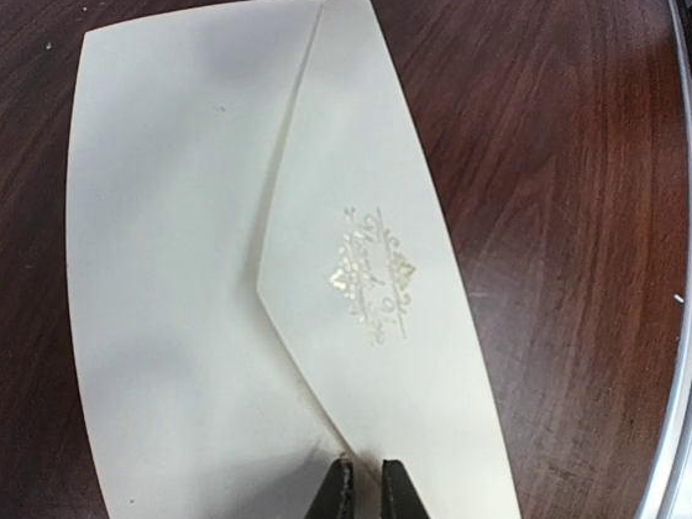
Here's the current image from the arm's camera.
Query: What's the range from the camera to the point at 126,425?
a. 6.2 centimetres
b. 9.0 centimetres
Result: b
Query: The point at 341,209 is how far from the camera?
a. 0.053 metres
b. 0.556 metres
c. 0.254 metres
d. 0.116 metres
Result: d
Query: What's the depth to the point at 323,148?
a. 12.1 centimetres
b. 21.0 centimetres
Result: a
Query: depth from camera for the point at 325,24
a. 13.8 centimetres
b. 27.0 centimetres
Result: a
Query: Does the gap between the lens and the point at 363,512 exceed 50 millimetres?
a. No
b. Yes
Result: b
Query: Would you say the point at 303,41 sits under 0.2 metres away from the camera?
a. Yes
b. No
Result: a
